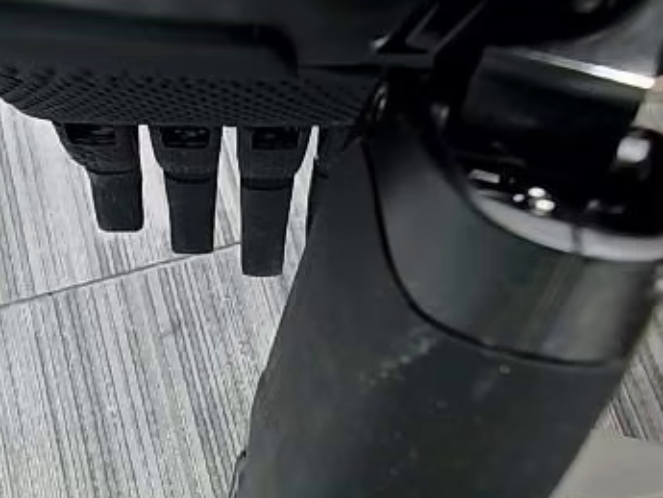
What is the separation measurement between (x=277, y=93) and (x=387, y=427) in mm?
42

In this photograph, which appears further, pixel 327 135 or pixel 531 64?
pixel 327 135

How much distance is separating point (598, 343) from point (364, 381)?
0.073 feet

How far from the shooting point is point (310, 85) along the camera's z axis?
7.0 cm

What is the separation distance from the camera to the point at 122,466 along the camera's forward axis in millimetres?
598

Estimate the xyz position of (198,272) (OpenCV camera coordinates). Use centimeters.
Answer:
(-15.1, 2.6, 65.1)

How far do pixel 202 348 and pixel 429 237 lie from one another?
60.6cm

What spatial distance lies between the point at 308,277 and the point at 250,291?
58.8cm

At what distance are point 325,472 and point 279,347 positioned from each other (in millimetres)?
16

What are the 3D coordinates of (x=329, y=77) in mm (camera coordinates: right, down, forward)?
(0, -20, 67)

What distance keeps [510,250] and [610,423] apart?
2.213ft

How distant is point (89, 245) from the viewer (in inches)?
25.50

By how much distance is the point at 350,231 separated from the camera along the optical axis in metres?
0.06

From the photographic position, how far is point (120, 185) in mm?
156

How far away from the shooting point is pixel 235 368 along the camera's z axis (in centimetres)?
63.0

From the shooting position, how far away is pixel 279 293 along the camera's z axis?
0.65 meters

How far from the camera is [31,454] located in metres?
0.59

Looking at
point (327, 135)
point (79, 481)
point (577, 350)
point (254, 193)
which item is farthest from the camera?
point (79, 481)

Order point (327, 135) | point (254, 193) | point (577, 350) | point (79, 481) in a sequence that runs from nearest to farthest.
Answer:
point (577, 350), point (327, 135), point (254, 193), point (79, 481)

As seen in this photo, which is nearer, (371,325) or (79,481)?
(371,325)

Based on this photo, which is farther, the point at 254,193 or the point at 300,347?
the point at 254,193

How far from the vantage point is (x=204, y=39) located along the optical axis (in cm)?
5.9

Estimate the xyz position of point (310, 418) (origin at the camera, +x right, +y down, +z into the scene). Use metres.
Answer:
(-0.003, 0.020, 0.071)
